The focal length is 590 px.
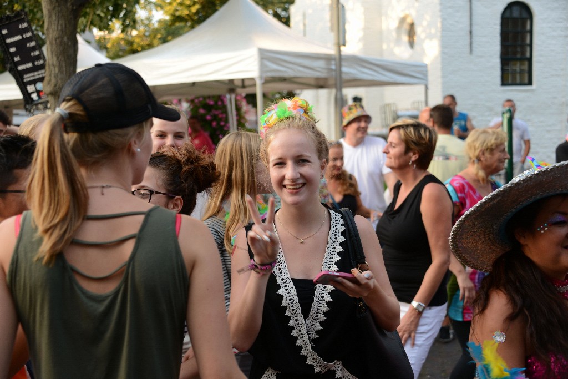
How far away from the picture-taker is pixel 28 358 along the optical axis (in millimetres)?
1823

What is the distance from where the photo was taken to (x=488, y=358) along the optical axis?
209 centimetres

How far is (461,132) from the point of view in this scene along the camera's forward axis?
1054 centimetres

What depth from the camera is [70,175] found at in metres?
1.51

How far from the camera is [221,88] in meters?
11.1

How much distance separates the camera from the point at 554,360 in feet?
6.87

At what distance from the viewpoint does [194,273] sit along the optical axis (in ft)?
5.13

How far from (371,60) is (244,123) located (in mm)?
4687

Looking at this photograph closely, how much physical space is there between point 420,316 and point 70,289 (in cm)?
260

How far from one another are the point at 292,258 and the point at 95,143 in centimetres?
110

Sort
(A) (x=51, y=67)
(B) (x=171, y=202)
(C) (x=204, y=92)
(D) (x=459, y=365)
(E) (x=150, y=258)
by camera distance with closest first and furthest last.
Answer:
(E) (x=150, y=258) < (B) (x=171, y=202) < (D) (x=459, y=365) < (A) (x=51, y=67) < (C) (x=204, y=92)

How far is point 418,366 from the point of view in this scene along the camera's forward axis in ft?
12.0

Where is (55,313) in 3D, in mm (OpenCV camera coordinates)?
(-578, 313, 1493)

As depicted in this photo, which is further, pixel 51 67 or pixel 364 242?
pixel 51 67

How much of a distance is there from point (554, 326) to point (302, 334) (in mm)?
921

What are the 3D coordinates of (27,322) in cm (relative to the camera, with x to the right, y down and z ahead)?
(-67, 35, 154)

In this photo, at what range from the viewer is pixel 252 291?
2107 millimetres

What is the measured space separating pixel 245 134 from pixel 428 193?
1.27 meters

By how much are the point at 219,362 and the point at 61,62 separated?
5421 mm

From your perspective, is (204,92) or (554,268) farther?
(204,92)

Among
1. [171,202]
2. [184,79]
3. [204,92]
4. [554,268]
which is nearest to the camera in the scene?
[554,268]

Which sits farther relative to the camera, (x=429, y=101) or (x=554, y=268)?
(x=429, y=101)

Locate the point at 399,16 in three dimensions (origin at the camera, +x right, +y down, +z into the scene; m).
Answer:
(3.91, -5.87, 20.00)
